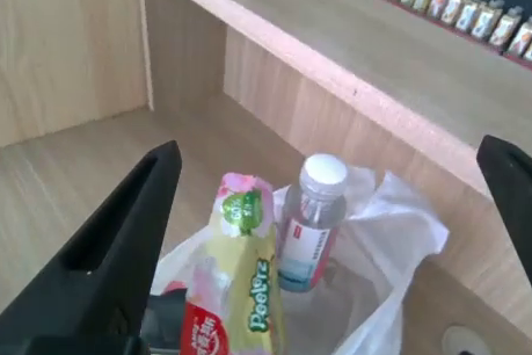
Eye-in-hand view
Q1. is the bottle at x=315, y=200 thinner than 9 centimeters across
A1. yes

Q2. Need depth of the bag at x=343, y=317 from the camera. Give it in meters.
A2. 0.404 meters

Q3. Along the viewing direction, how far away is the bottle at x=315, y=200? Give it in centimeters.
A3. 31.5 centimeters

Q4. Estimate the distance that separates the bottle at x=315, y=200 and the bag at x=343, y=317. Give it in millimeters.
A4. 165 millimeters

